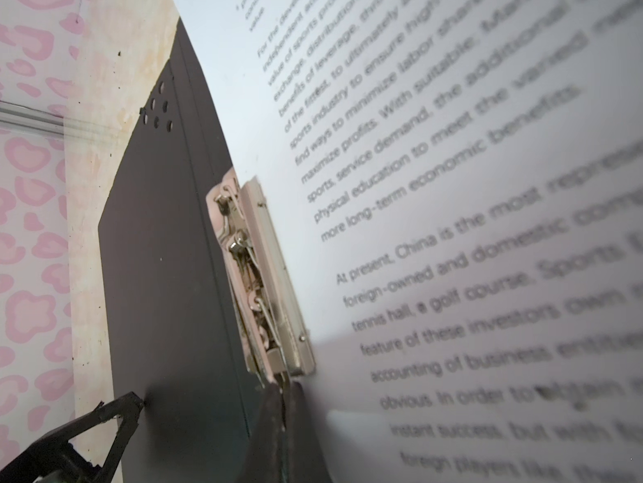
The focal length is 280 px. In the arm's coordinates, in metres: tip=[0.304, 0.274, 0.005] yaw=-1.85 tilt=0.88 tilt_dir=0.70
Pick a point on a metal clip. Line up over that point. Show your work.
Metal clip: pixel (261, 272)
Going straight down, the gripper lands at: (288, 394)
Error right in the image ≈ -0.010 m
Error up in the image ≈ 0.040 m
Image right, in the arm's axes = (cos(yaw), sin(yaw)) = (cos(-1.85), sin(-1.85)) = (-0.276, -0.961)
Image up, in the arm's axes = (-sin(yaw), cos(yaw)) = (0.961, -0.276)
Move = error right * image right + error up * image up = -0.010 * (-0.276, -0.961) + 0.040 * (0.961, -0.276) = (0.041, -0.001) m
Target = tip + move = (0.304, 0.274) + (0.041, -0.001) = (0.345, 0.273) m
Distance to move = sqrt(0.041^2 + (-0.001)^2) = 0.041 m
Lined up already (within 0.02 m)? 0.041 >= 0.02, so no
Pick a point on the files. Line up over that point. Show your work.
Files: pixel (489, 208)
Going straight down, the gripper lands at: (288, 394)
Error right in the image ≈ 0.057 m
Error up in the image ≈ 0.057 m
Image right, in the arm's axes = (cos(yaw), sin(yaw)) = (cos(-1.85), sin(-1.85)) = (-0.276, -0.961)
Image up, in the arm's axes = (-sin(yaw), cos(yaw)) = (0.961, -0.276)
Move = error right * image right + error up * image up = 0.057 * (-0.276, -0.961) + 0.057 * (0.961, -0.276) = (0.039, -0.071) m
Target = tip + move = (0.304, 0.274) + (0.039, -0.071) = (0.343, 0.203) m
Distance to move = sqrt(0.039^2 + (-0.071)^2) = 0.081 m
Lined up already (within 0.02 m)? 0.081 >= 0.02, so no
